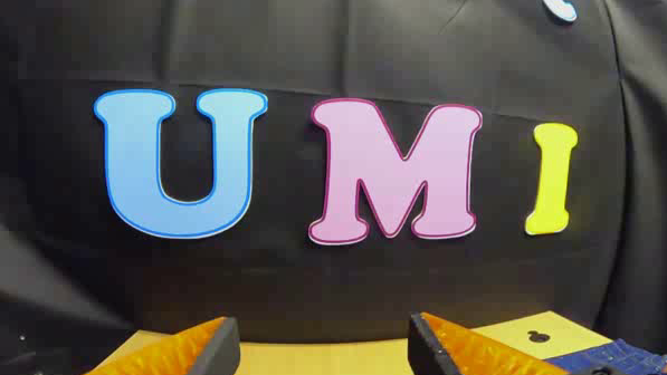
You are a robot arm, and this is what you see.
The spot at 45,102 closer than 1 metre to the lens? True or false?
True.
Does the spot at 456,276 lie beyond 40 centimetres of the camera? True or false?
True.
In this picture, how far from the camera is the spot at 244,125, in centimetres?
Roughly 62.8 centimetres.
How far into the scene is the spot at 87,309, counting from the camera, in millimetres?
Roughly 637 millimetres.
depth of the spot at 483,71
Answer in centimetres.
Roughly 69.7 centimetres.
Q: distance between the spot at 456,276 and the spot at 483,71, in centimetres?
Roughly 50.6 centimetres.
